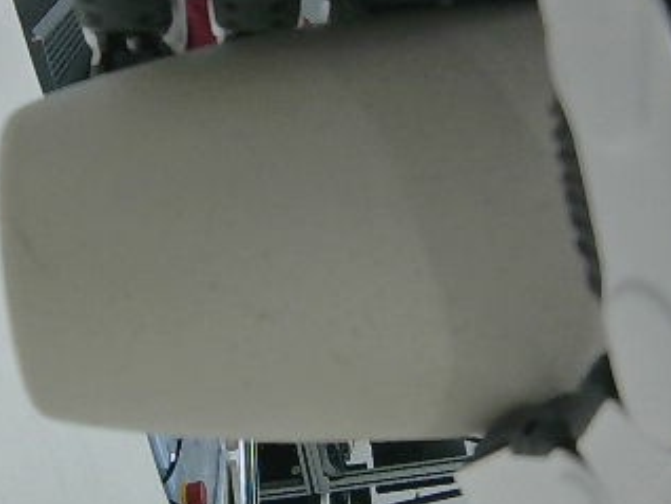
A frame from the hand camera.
distance camera point (258, 60) -> 0.118 m.
distance from camera to point (604, 55)? -> 0.081 m.
What's the 3D distance point (577, 182) to point (623, 473)? -> 0.030 m.
Could you estimate how far point (307, 89) is from the camera? -> 0.114 m.
Find out if point (623, 473) is farther than 0.2 m from the camera -> Nope.
